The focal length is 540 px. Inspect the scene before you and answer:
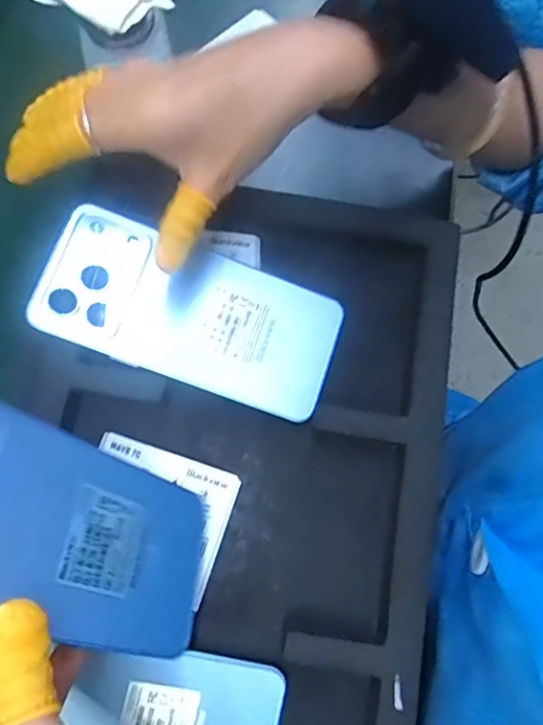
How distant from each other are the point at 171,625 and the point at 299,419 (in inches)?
4.75

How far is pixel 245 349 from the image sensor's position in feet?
0.995

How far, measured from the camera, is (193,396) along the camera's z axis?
297 millimetres

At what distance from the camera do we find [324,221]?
31.7cm

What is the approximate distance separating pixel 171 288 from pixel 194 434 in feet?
0.269

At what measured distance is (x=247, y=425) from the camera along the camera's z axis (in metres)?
0.302

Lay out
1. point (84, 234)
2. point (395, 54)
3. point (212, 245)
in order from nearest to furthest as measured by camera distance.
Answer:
point (395, 54) → point (84, 234) → point (212, 245)

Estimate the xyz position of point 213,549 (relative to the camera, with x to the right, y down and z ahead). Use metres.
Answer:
(-0.031, 0.101, 0.292)

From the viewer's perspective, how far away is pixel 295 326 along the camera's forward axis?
12.20 inches

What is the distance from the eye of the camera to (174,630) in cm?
24.5

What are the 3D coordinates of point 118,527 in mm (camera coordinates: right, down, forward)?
(-67, 72, 235)

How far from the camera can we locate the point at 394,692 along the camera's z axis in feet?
0.864

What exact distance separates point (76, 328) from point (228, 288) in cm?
8.4

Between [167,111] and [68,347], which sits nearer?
[167,111]

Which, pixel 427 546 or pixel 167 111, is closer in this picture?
pixel 167 111

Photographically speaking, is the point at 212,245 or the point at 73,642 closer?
the point at 73,642

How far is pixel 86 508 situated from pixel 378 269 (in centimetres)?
20.6

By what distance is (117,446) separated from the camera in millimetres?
303

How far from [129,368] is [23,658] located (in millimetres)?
149

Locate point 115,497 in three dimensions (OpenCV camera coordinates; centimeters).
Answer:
(-6.9, 6.0, 23.7)

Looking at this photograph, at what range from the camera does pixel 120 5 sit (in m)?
0.288

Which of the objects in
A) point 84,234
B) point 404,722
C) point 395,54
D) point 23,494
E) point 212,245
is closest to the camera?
point 23,494

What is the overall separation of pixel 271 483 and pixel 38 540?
13.1 centimetres
